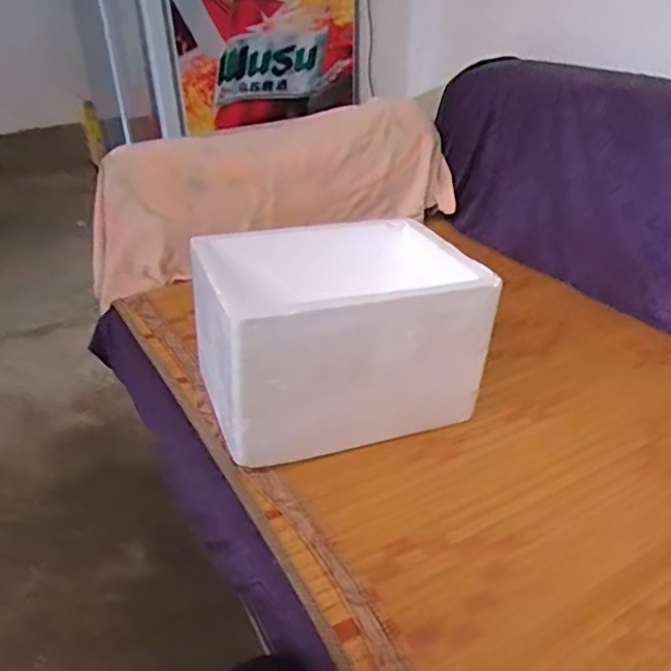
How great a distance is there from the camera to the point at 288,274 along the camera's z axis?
78.5cm

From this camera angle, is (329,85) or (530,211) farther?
(329,85)

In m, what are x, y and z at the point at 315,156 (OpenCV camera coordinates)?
(-0.045, -0.399, 1.321)

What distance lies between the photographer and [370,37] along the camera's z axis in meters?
1.75

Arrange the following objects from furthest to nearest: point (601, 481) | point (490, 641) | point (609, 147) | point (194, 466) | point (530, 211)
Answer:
point (530, 211)
point (609, 147)
point (194, 466)
point (601, 481)
point (490, 641)

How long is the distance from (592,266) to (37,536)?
1.21m

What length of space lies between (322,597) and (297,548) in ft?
0.18

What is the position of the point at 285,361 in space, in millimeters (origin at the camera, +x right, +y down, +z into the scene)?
(-52, 27, 612)

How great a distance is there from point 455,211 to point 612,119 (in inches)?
15.92

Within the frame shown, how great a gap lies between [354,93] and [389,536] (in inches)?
59.42

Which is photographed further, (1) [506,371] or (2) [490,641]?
(1) [506,371]

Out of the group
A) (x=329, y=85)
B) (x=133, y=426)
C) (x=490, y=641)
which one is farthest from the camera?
(x=329, y=85)

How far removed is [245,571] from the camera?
0.64m

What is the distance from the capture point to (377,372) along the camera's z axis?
68.0 centimetres

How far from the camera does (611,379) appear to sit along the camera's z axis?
0.86 metres

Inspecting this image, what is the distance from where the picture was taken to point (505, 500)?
0.66 metres

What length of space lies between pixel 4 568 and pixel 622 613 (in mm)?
1095

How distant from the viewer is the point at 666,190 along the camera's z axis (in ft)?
3.20

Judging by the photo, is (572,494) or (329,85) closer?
(572,494)

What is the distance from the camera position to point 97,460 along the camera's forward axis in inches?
54.51

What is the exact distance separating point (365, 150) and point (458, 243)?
0.977 ft

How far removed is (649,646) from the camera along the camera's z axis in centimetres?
49.8

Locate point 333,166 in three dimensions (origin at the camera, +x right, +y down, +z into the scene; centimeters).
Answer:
(-0.3, -37.8, 132.8)
